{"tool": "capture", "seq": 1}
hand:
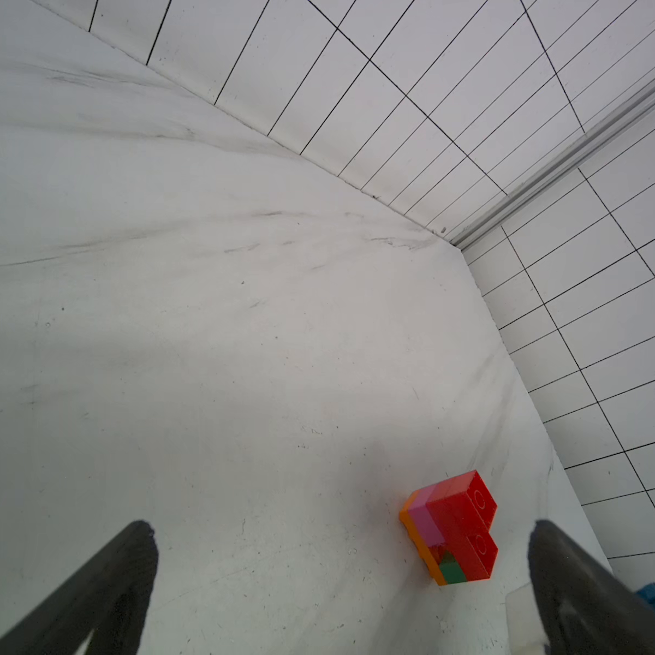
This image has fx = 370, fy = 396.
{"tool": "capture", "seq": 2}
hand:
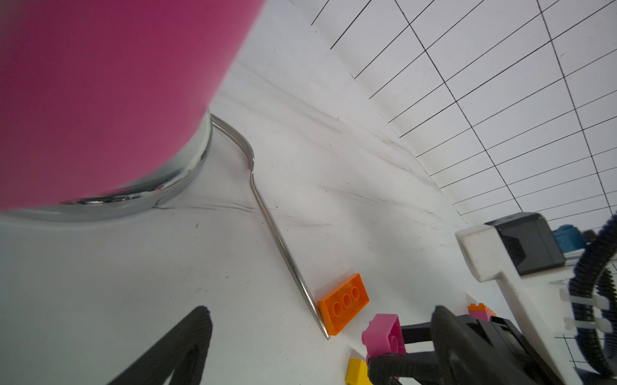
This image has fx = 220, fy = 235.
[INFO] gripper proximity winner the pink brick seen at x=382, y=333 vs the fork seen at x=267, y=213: The pink brick
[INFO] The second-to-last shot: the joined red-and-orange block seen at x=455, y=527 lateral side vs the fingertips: Right
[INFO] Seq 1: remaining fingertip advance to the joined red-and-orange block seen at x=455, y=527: 126 mm
